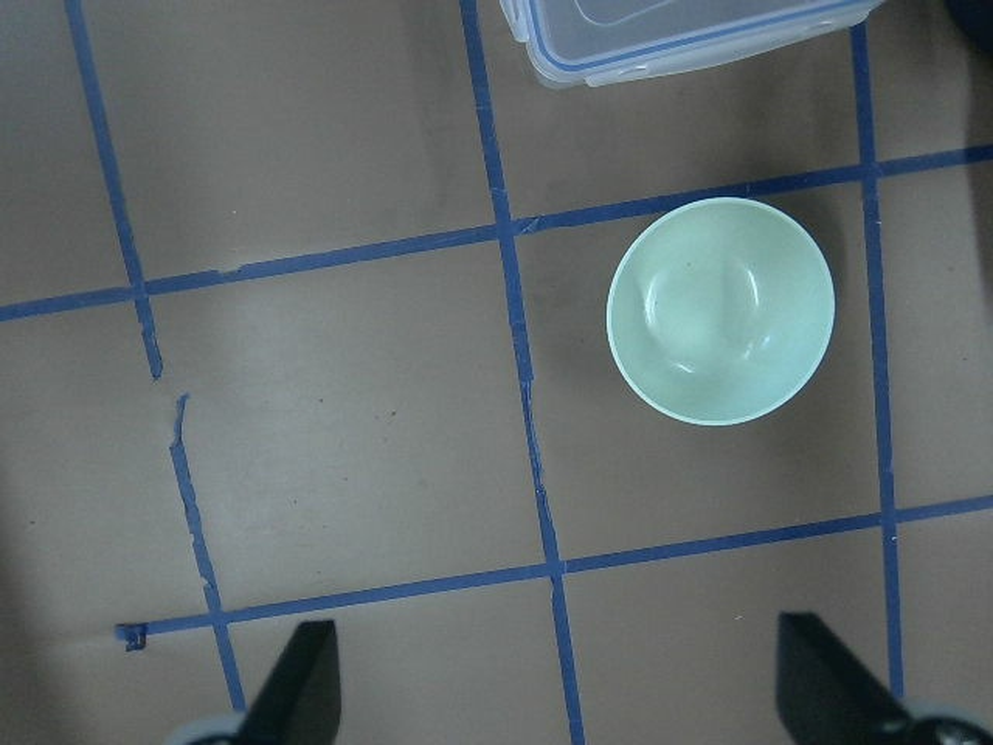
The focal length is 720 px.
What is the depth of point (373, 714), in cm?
53.8
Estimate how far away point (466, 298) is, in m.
0.482
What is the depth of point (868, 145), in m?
0.464
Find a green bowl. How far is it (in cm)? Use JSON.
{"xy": [722, 294], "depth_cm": 47.6}
